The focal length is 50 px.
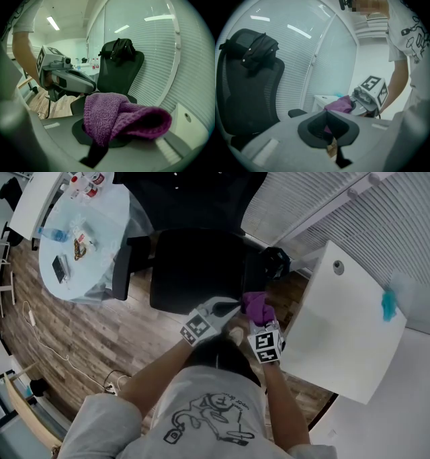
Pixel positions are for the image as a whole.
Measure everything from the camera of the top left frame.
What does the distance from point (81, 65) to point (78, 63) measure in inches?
19.67

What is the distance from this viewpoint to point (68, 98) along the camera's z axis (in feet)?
3.946

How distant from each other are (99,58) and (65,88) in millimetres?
1380

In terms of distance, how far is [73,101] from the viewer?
547mm

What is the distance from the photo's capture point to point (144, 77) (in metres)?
0.400

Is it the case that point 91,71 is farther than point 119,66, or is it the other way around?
point 91,71

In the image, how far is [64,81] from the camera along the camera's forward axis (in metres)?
0.091

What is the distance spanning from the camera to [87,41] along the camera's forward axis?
9.507 ft

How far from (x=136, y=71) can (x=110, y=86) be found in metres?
0.314

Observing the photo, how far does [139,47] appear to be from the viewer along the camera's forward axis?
36.4 centimetres

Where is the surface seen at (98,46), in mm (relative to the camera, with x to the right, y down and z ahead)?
(-225, -1032, 1212)

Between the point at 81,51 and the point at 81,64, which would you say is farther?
the point at 81,51

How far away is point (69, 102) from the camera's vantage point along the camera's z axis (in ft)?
3.602

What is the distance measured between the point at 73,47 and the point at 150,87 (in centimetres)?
443.1

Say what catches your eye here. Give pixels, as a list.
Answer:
- cloth [118,117]

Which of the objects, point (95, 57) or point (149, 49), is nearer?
point (149, 49)

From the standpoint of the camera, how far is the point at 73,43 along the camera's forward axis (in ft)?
8.497

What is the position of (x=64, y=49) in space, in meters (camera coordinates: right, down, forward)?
(-2.931, -2.367, 2.520)
